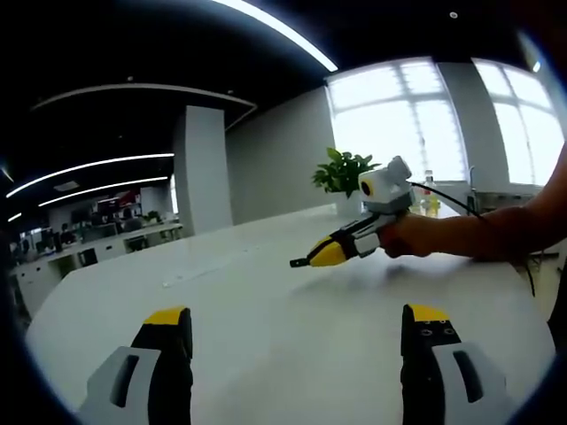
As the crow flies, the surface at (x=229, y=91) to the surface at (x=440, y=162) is two hundred ninety-nine centimetres.
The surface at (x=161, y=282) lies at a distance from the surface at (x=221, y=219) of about two hundred fifty-seven centimetres.
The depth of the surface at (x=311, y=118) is two hundred forty-five centimetres.
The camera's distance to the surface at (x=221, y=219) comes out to two hundred seventy-five centimetres.
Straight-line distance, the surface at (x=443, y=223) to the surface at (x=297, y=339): twenty-six centimetres.
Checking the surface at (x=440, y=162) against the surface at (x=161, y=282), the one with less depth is the surface at (x=161, y=282).
